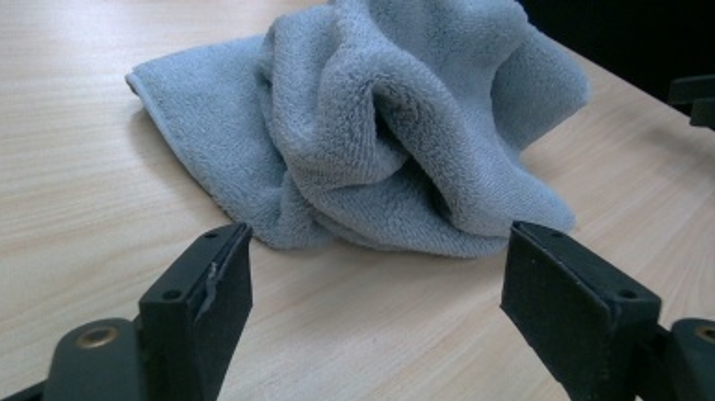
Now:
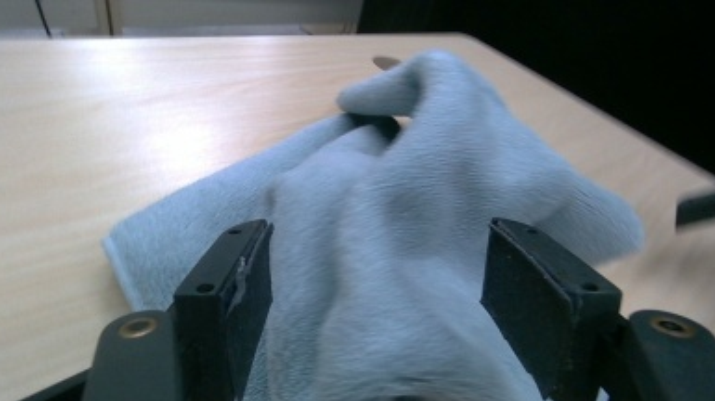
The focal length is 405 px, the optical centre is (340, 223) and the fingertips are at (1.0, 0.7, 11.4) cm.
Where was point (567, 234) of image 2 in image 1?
[525, 85]
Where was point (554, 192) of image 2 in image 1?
[509, 27]
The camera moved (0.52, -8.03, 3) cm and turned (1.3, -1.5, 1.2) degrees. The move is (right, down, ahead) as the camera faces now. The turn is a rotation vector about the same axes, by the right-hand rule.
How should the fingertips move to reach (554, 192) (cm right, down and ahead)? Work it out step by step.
Same point in image 1: (509, 27)
Lens distortion: small
Without the rotation = (509, 27) rotated by (-1.3, 1.5, -1.2) degrees = (516, 33)
Parallax in y = 33 − 192 = -159 px
Pixels from centre = 33 − 223 = -190 px
Depth = (focal length × move down − pixels from centre × move ahead) / parallax = (405 × (-8.03) − (-190) × 3) / (-159) = (-3252.15 − (-570)) / (-159) = -2682.15 / (-159) = 16.9 cm
Right of the camera = (x − centre x) × depth / focal length = (554 − 340) × 16.9 / 405 = 8.9 cm
Down from the camera = (y − centre y) × depth / focal length = (192 − 223) × 16.9 / 405 = -1.3 cm
From the fingertips = (right, down, depth) − fingertips = (8.9, -1.3, 16.9) − (1.0, 0.7, 11.4) = (7.9, -2.0, 5.5) cm
Between the fingers? no
